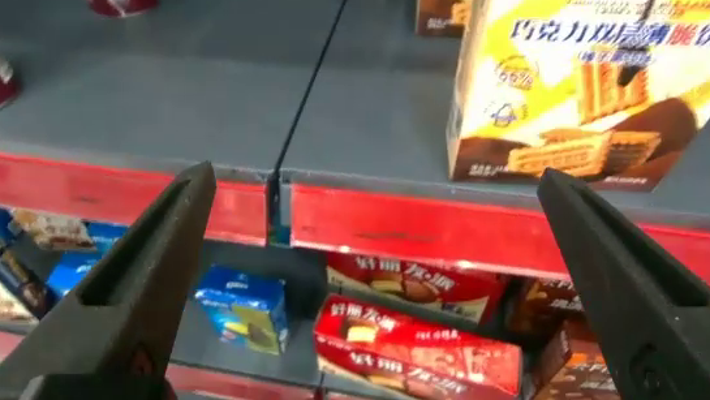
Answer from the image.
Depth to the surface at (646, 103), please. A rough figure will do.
Around 21 cm.
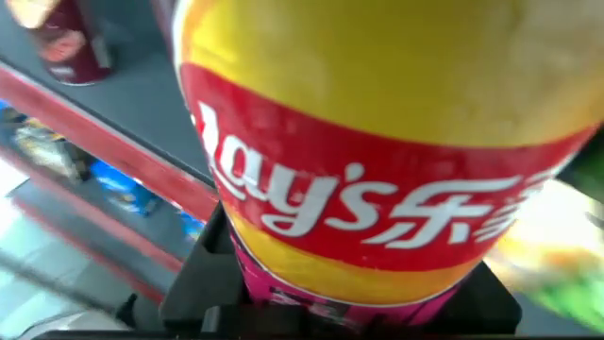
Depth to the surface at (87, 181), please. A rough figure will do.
Around 70 cm.
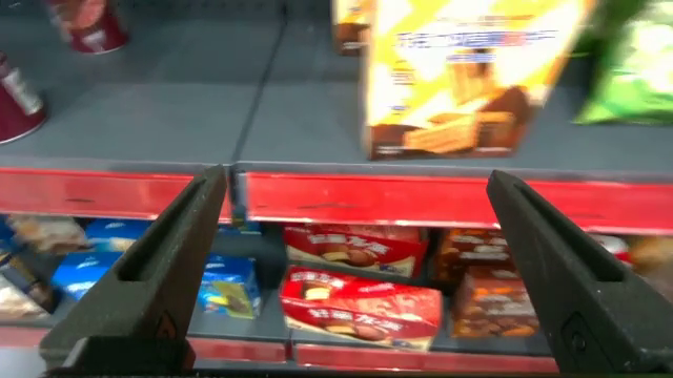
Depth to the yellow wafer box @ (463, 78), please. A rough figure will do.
Around 23 cm.
